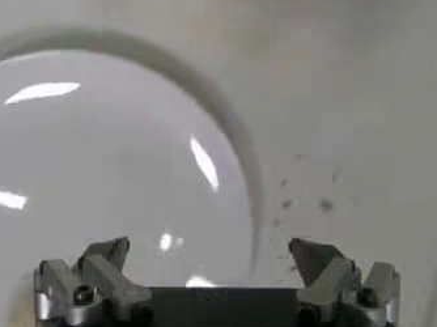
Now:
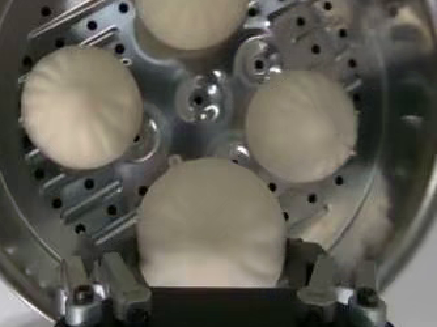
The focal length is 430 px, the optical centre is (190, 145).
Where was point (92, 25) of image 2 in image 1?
out of view
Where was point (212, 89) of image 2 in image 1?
out of view
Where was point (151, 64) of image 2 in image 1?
out of view
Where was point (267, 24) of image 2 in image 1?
out of view
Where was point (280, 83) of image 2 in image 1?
out of view
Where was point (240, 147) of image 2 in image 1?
out of view
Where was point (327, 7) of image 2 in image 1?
out of view
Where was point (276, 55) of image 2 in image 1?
out of view
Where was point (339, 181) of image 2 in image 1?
out of view
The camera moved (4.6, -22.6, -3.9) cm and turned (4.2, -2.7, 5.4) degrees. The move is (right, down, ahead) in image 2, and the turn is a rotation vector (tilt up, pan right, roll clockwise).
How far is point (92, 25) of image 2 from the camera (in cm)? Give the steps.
Match in image 1: out of view, so can't triangulate
Depth ≈ 29.4 cm
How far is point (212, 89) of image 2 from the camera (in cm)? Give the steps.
Match in image 1: out of view, so can't triangulate
Depth ≈ 30.5 cm
